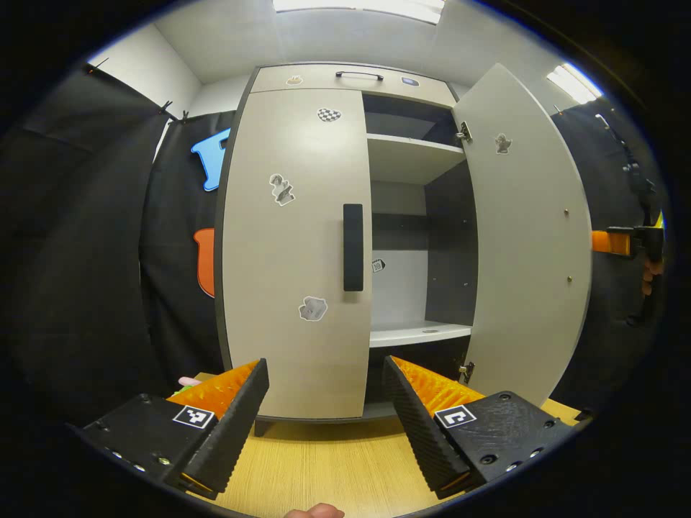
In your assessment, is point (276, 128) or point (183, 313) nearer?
point (276, 128)

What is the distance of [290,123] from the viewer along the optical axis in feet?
1.120

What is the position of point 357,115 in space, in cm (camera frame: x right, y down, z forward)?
(2.7, -30.8, 35.6)

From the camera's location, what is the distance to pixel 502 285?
0.339m

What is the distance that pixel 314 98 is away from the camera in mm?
347

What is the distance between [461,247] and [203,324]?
2.872 feet

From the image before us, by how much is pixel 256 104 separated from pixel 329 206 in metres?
0.293

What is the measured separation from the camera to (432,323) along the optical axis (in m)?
0.589

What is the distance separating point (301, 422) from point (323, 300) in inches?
12.16

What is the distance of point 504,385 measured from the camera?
0.277 meters

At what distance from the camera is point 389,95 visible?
37.4cm

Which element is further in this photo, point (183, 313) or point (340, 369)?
point (183, 313)

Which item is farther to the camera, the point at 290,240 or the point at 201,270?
the point at 201,270

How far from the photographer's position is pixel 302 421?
13.76 inches

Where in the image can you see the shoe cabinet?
(348, 76)

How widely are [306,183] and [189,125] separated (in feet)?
2.937

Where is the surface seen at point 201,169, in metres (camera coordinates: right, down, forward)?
(-0.553, -0.400, 0.701)

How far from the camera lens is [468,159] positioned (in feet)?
1.289
